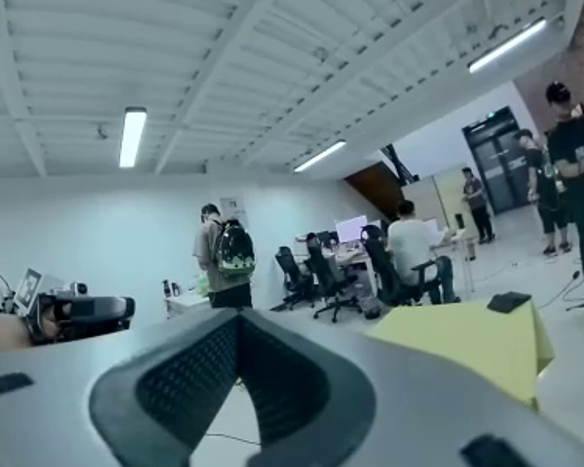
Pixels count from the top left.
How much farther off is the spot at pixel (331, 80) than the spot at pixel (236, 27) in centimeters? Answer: Approximately 123cm
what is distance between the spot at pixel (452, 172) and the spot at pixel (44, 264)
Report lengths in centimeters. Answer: Approximately 805cm
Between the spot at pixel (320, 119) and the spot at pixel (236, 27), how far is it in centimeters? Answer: Approximately 246cm
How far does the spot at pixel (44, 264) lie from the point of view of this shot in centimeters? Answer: Approximately 209cm
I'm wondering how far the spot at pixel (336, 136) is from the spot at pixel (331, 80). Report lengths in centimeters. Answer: Approximately 190cm
